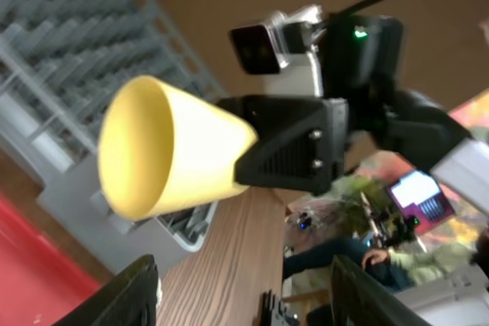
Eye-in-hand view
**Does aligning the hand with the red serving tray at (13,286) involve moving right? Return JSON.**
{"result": false}

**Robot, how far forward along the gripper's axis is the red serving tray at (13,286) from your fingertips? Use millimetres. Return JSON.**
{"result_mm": 148}

